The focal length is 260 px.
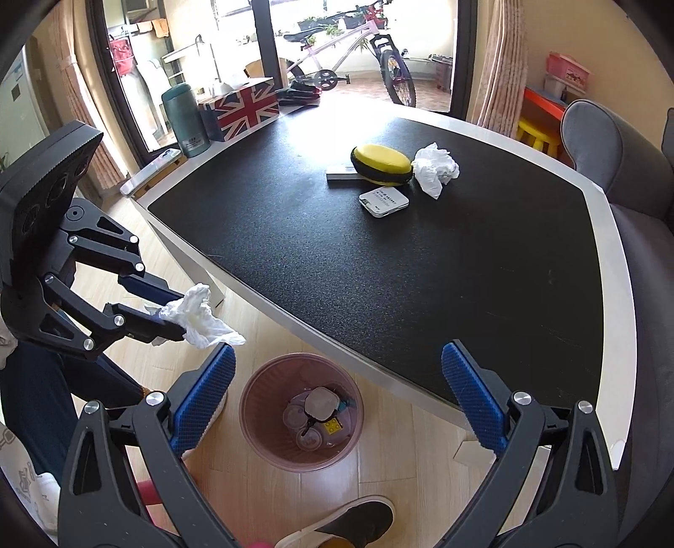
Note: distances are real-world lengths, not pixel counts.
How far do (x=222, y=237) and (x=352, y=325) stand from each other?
180 millimetres

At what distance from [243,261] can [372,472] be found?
1.739 ft

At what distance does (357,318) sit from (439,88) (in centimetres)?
274.0

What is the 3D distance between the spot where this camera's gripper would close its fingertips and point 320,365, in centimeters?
34.6

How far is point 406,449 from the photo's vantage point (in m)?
0.48

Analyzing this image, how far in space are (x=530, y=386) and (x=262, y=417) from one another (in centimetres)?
45.0

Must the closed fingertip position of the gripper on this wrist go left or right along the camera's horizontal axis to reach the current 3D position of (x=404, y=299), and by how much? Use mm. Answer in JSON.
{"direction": "right", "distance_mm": 55}

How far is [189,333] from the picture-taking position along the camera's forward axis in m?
0.14

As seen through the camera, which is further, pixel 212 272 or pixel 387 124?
pixel 387 124

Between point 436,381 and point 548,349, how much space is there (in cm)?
11.4

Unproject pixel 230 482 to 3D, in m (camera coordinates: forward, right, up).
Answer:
(0.439, -0.260, -0.512)

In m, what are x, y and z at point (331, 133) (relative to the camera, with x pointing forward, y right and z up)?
(0.413, -0.010, 0.248)

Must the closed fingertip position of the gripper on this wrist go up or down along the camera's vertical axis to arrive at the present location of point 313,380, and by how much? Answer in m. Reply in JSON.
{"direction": "down", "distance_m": 0.193}

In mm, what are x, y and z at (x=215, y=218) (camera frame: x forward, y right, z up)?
(295, -151, 69)

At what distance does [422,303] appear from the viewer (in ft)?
0.67

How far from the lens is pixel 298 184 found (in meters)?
0.32

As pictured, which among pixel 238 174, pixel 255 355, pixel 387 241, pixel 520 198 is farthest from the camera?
pixel 255 355

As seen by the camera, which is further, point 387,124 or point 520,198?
point 387,124

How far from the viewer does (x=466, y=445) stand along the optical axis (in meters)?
0.44

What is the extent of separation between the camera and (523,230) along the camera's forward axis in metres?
0.24

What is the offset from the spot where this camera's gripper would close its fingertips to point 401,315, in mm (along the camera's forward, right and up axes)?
(71, 50, 3)

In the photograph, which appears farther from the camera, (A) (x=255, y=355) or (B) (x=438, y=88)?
(B) (x=438, y=88)

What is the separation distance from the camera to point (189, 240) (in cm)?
27.7

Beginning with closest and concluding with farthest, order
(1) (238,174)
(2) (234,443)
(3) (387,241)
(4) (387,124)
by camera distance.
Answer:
1. (3) (387,241)
2. (1) (238,174)
3. (4) (387,124)
4. (2) (234,443)

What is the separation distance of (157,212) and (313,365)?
380 mm

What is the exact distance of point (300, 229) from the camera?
268 millimetres

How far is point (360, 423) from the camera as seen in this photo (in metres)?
0.36
